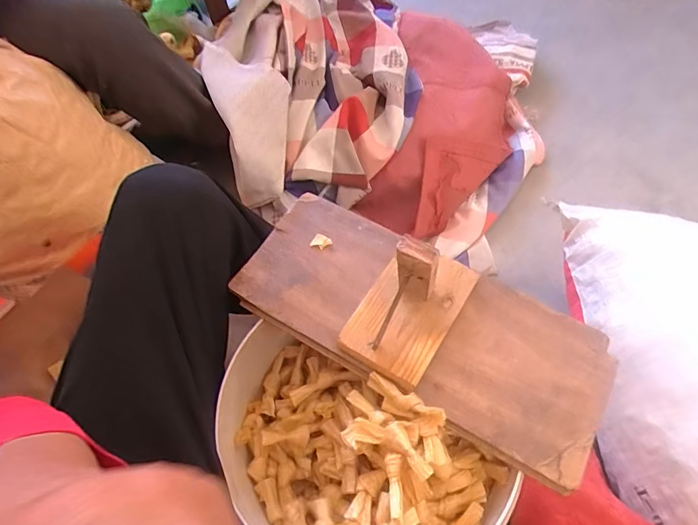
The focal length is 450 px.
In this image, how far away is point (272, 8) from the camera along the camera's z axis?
0.865m

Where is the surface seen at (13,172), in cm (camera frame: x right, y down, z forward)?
(-39.1, -10.5, 51.9)

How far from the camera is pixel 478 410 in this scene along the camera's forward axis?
0.422 m

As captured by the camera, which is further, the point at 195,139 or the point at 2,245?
the point at 195,139

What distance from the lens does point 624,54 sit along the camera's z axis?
1.094 metres

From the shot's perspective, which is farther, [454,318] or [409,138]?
[409,138]

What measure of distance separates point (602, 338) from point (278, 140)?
1.790ft

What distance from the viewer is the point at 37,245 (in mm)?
572

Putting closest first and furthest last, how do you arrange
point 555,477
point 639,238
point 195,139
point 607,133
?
point 555,477 → point 639,238 → point 195,139 → point 607,133

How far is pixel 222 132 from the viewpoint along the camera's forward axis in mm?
773

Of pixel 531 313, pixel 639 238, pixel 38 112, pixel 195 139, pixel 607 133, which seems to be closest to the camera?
pixel 531 313

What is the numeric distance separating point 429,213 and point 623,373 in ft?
1.348

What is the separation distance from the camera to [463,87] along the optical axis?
95.6 centimetres

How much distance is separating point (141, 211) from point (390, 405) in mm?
307

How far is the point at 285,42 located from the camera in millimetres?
777

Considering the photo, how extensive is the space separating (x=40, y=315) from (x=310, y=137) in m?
0.503

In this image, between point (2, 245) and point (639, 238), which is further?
point (639, 238)

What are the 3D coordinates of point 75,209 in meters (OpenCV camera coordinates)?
(-0.359, -0.069, 0.585)

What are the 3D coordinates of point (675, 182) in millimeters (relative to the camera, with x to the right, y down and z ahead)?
(670, -164, 919)

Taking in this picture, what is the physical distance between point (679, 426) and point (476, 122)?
642mm

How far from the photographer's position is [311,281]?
1.622 feet

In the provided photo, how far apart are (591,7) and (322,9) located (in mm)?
729

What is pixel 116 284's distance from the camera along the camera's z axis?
455mm
